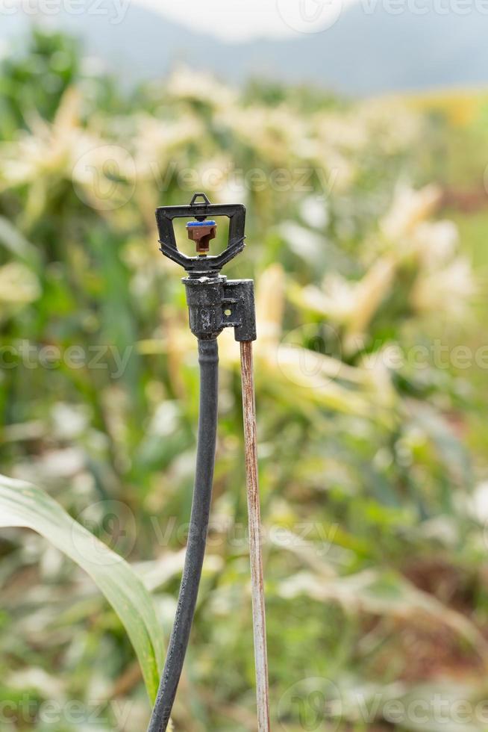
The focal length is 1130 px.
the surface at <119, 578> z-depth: 46.9 centimeters
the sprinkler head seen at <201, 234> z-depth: 42.3 centimeters
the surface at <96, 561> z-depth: 46.6 centimeters
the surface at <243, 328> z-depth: 43.4 centimeters
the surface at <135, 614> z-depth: 46.7 centimeters
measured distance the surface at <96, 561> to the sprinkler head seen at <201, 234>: 14.4 centimeters
